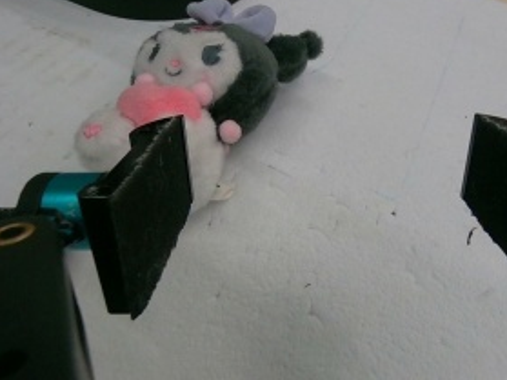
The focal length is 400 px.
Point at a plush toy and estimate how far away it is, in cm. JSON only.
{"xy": [186, 97], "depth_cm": 15.5}
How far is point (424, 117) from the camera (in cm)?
23.5
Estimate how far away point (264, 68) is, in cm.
18.2
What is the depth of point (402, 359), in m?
0.149
